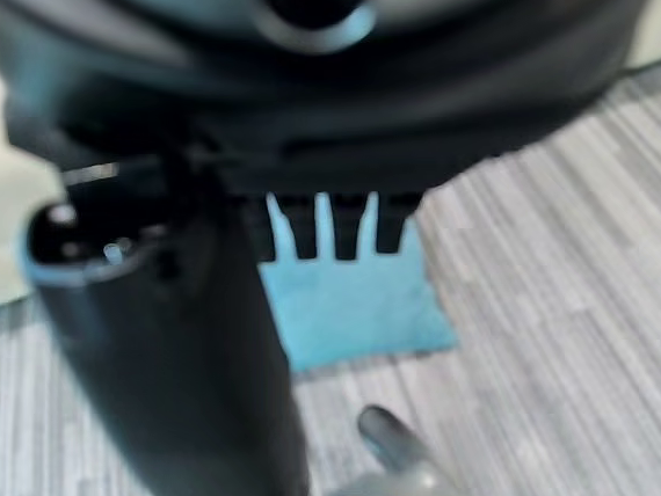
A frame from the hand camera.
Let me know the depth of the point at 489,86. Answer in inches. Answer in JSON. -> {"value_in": 2.0}
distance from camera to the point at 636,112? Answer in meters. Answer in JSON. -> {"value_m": 0.664}
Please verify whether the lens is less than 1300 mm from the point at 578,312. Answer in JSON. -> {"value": true}
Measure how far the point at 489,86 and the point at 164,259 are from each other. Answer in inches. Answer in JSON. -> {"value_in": 2.3}
